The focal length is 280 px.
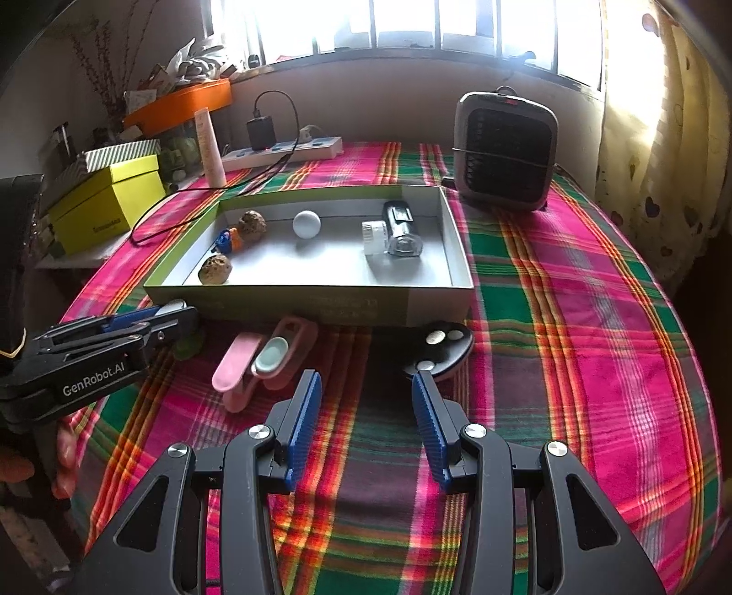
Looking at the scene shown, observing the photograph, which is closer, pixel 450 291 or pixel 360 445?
pixel 360 445

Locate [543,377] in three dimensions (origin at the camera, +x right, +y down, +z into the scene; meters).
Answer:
(0.111, 0.044, 0.145)

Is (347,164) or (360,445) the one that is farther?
(347,164)

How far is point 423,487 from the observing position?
112 mm

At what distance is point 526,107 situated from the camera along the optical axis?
0.20 metres

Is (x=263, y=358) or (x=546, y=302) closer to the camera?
(x=263, y=358)

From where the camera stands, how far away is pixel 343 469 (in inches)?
4.79

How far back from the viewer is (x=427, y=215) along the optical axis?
10.61 inches

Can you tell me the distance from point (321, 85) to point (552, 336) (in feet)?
2.17

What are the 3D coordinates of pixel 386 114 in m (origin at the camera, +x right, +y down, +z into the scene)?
(0.052, -0.429, 0.520)

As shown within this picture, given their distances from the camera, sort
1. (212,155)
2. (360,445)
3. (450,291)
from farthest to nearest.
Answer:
(212,155), (450,291), (360,445)

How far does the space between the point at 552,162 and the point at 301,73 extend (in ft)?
1.89

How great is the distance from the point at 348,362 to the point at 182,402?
0.11m

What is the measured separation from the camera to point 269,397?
151mm

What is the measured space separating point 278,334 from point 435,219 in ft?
0.64

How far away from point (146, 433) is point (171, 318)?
0.269ft

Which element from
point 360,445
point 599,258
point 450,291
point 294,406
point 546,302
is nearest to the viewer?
point 294,406

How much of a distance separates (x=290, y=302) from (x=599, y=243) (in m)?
0.34

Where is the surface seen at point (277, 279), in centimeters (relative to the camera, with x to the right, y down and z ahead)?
(-7.0, -2.2, 22.0)

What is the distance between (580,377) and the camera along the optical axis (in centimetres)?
13.9

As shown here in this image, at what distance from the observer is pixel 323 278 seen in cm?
21.7

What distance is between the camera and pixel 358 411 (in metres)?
0.14

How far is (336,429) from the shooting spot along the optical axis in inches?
5.39
